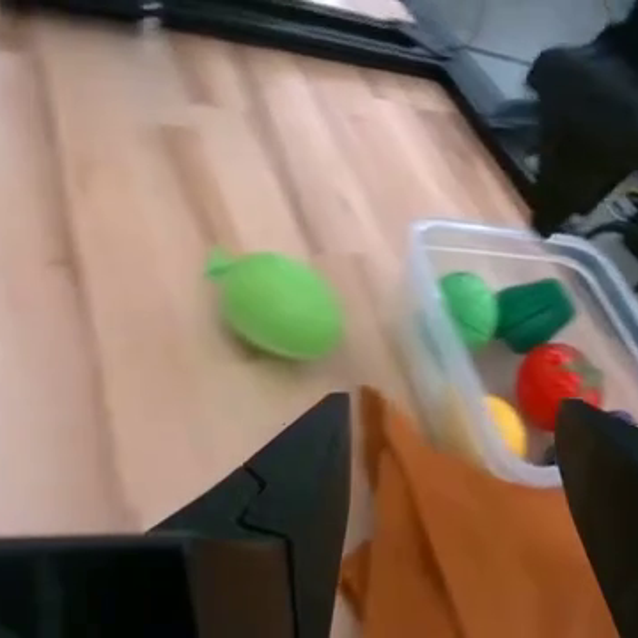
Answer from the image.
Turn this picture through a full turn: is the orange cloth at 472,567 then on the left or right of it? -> Right.
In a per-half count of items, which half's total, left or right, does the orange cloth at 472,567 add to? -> Right.
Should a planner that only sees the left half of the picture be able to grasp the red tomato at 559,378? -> No.
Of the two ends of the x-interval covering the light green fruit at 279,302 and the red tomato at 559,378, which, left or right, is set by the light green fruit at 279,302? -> Left.
